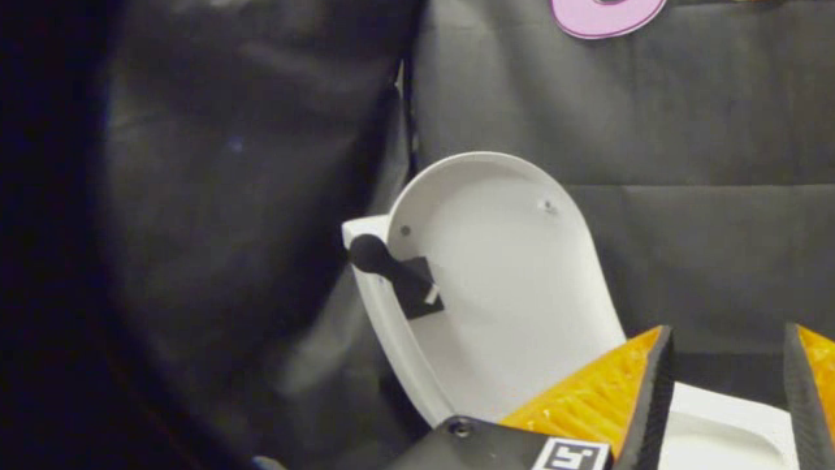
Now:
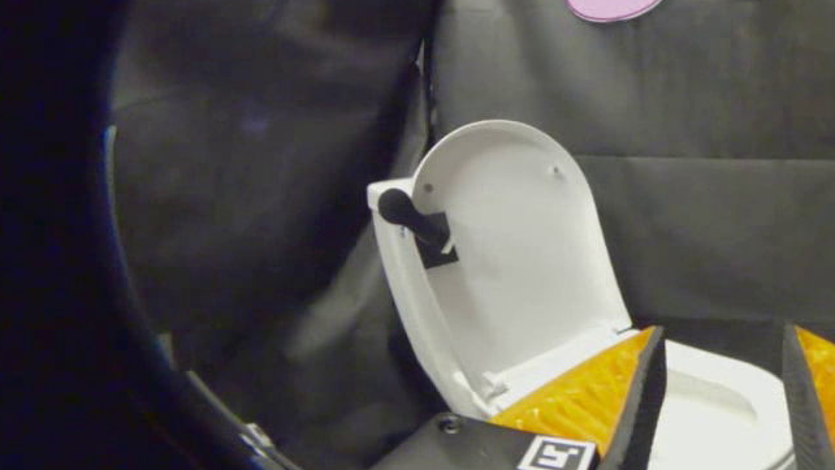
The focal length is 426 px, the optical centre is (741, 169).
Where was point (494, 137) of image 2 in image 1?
[478, 170]
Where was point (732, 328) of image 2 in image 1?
[744, 363]
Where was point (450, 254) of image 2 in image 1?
[435, 303]
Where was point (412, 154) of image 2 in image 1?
[392, 184]
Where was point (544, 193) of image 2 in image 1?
[535, 230]
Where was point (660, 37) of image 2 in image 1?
[655, 53]
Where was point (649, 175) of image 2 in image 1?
[649, 204]
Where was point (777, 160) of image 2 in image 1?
[787, 185]
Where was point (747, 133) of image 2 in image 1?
[753, 156]
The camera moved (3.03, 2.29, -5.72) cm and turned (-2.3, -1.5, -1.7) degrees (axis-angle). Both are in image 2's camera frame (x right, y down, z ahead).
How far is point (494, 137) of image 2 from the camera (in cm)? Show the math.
In image 1: (478, 170)
Lens distortion: too large to triangulate
Depth by eye ≈ 50.4 cm
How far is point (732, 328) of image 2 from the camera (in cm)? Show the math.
In image 1: (744, 363)
Lens distortion: too large to triangulate
Depth by eye ≈ 81.2 cm
